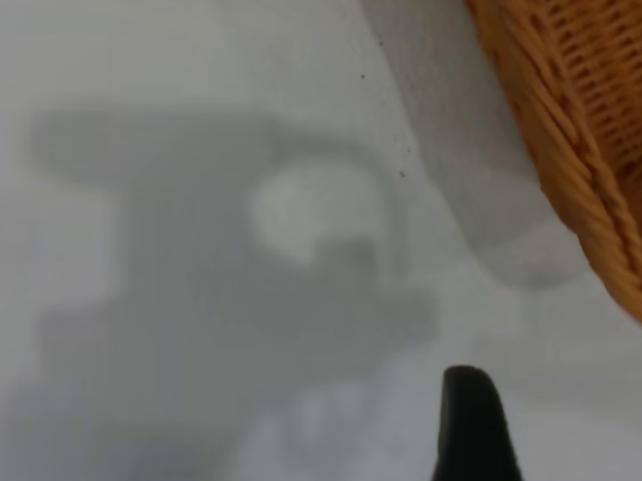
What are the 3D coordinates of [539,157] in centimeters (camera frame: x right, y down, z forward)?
(8.2, -3.1, 27.3)

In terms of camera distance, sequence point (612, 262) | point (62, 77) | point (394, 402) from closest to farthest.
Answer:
point (612, 262) → point (62, 77) → point (394, 402)

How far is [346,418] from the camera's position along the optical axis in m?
0.30

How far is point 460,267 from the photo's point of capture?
1.013 feet

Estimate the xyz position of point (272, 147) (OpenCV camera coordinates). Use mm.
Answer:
(-19, -37, 292)

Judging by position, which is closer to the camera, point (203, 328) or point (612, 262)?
point (612, 262)

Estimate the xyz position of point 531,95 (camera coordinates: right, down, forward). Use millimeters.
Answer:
(64, -44, 223)

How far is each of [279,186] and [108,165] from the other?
0.213 ft

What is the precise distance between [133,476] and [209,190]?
0.382ft

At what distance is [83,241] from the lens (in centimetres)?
28.2

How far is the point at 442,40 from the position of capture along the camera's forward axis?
0.989 feet

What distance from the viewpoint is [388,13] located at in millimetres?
297

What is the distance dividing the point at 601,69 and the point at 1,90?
23.6 cm

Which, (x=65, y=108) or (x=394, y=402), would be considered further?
(x=394, y=402)

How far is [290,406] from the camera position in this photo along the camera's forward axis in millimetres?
300

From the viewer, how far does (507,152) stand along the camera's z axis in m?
0.31

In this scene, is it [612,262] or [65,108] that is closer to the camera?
[612,262]

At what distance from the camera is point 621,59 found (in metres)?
0.31

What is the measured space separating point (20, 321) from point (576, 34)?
0.25m

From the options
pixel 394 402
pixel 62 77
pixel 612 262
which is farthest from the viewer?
pixel 394 402

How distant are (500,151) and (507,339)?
81 mm

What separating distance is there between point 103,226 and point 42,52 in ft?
0.22

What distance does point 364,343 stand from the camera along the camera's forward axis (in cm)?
30.4
